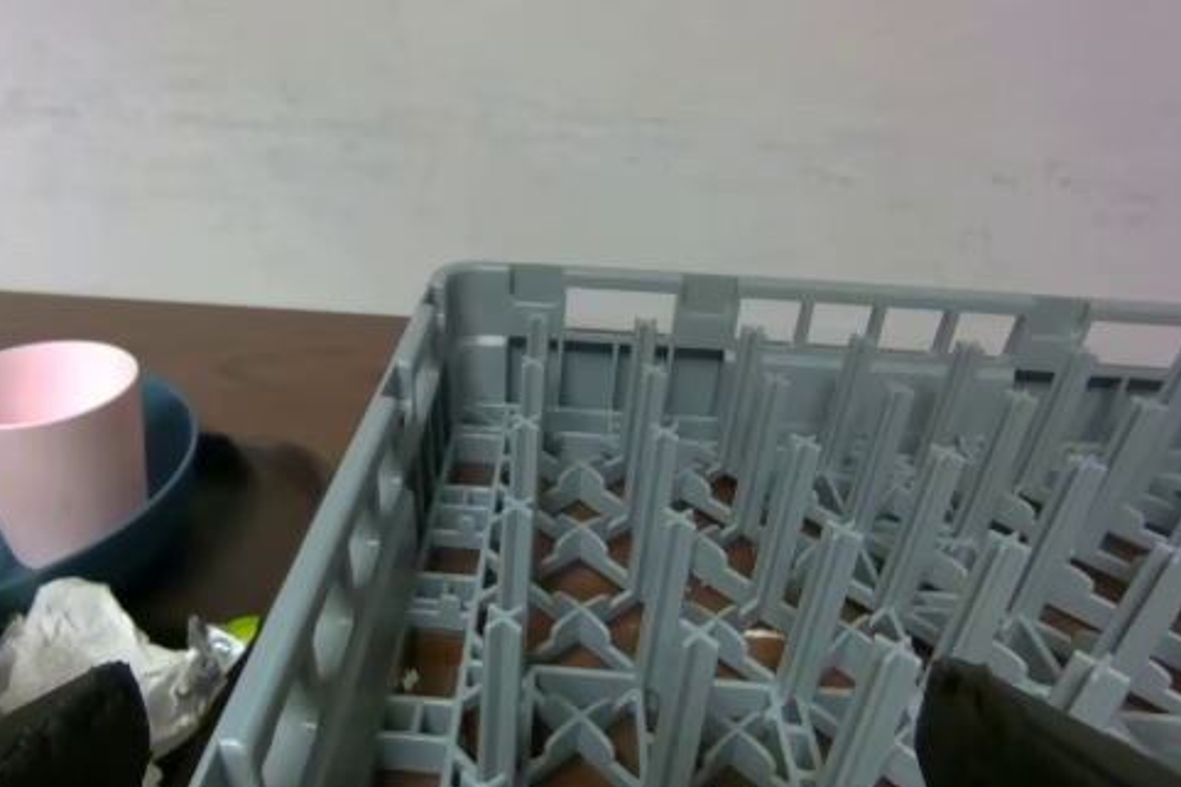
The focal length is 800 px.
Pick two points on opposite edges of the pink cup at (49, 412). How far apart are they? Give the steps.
Real size ≈ 9.0 cm
Endpoints: (15, 348), (111, 528)
Size in the image = √((111 - 15)² + (528 - 348)²) = 204 px
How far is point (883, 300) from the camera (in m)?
0.408
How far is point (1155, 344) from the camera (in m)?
0.430
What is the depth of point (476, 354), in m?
0.434
